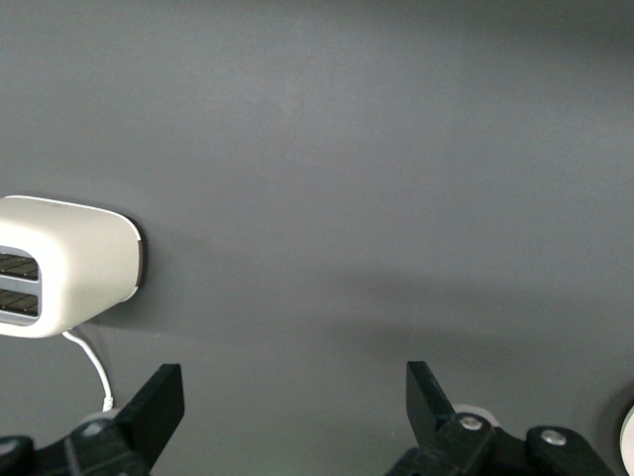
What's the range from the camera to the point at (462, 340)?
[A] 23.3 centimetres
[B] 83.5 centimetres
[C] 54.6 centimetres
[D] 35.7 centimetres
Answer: [C]
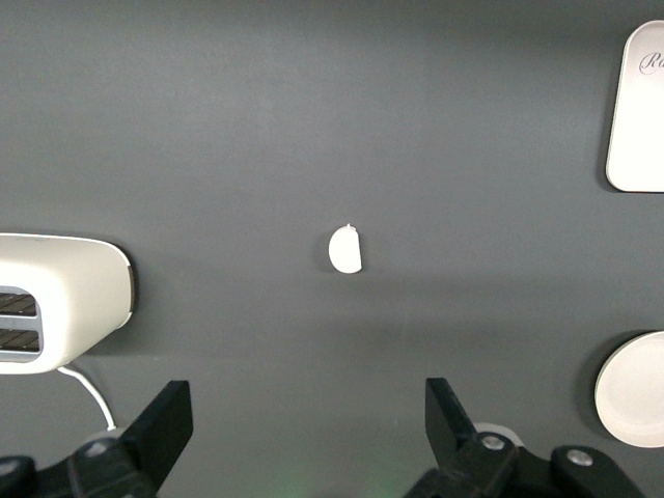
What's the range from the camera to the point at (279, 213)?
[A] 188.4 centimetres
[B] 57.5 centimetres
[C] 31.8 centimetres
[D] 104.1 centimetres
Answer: [B]
